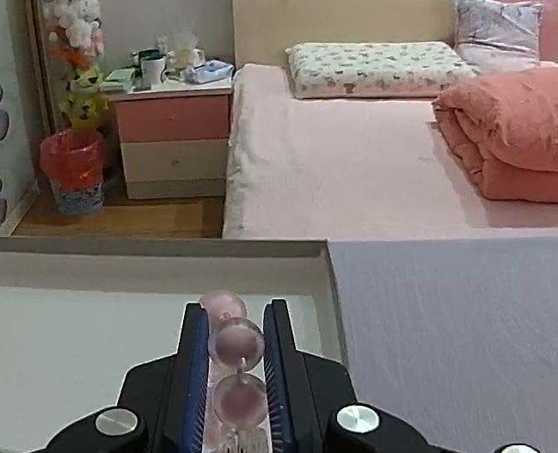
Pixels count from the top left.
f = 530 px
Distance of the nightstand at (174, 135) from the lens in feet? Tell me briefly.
6.5ft from the camera.

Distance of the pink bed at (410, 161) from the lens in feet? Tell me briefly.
4.5ft from the camera.

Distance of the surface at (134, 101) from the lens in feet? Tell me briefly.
6.3ft from the camera.

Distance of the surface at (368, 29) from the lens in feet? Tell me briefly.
6.9ft from the camera.

